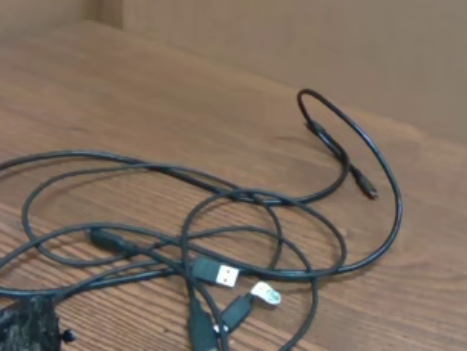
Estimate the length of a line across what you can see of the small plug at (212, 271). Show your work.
Physical size: about 3.2 cm
Edges: (191, 264), (236, 280)
Size in the image = sqrt((236 - 191)^2 + (280 - 264)^2) = 48 px
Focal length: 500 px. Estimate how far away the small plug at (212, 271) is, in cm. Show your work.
Distance = focal length * physical size / size in the image = 500 * 3.2 / 48 = 33.3 cm
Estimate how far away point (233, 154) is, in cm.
48.3
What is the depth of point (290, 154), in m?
0.505
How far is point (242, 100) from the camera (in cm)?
59.2
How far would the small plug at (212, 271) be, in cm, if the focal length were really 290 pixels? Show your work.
Distance = focal length * physical size / size in the image = 290 * 3.2 / 48 = 19.3 cm
